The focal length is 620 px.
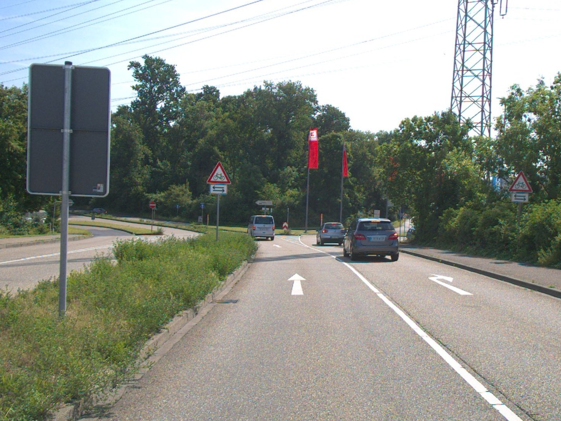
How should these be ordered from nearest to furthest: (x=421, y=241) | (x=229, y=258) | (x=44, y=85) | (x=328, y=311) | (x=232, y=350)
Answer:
(x=44, y=85), (x=232, y=350), (x=328, y=311), (x=229, y=258), (x=421, y=241)

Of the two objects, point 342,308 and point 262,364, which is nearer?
point 262,364

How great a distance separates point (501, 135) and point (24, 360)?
3092 cm

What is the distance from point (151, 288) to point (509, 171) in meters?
24.2

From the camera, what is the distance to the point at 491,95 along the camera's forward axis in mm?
45074

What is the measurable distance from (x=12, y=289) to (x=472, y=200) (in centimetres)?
2782

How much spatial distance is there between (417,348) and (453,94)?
3943 cm

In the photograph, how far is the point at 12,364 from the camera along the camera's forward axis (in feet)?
18.9

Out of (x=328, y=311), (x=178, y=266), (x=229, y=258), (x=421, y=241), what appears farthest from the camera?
(x=421, y=241)

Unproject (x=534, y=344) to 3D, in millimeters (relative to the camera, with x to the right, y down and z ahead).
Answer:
(3265, 1646, 7801)

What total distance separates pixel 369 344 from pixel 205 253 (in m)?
11.3

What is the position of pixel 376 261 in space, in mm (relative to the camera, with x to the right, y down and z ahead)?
(3905, 1959, 24978)

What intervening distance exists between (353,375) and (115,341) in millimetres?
2815

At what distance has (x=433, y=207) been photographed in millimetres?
37526

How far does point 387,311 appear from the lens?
1084 cm

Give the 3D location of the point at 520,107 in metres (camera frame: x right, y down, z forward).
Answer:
(11.22, -4.59, 28.49)

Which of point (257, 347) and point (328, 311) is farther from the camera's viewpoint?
point (328, 311)

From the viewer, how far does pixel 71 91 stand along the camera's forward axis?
679cm

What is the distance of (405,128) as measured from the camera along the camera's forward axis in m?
41.3

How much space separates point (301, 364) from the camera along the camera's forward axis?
22.8ft

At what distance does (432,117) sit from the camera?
41943mm

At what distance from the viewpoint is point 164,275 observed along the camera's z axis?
1191 centimetres

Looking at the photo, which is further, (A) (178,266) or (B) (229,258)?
(B) (229,258)
